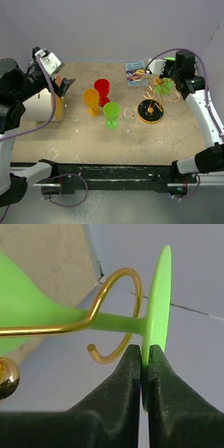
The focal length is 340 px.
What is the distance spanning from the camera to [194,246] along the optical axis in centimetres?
52.7

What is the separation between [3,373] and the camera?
76 millimetres

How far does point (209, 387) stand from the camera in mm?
516

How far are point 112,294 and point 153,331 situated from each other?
56.7 centimetres

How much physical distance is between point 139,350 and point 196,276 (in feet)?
1.550

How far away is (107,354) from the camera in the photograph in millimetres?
594

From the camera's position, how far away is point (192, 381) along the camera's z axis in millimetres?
530

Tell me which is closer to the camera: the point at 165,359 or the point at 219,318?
the point at 165,359

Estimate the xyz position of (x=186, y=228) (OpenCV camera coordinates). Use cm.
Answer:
(11.7, -16.9, 51.0)

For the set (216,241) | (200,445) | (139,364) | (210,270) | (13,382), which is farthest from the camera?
(210,270)

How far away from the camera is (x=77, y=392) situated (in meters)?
0.551

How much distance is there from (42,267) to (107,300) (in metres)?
0.190

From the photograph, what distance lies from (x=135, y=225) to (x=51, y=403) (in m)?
0.322

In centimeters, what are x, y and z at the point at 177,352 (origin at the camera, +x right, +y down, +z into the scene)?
(11.4, 2.8, 57.4)

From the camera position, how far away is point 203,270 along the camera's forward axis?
552mm

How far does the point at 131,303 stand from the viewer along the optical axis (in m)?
0.676

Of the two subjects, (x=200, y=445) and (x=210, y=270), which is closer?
(x=200, y=445)

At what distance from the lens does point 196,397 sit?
85 mm

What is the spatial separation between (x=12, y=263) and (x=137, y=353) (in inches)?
3.11

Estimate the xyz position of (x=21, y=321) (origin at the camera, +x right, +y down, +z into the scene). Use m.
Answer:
(-0.041, -0.007, 0.158)

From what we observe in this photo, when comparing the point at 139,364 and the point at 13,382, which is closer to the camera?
the point at 13,382

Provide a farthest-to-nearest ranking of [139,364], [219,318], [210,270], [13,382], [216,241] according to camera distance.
[219,318]
[210,270]
[216,241]
[139,364]
[13,382]

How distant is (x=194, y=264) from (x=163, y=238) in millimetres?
69
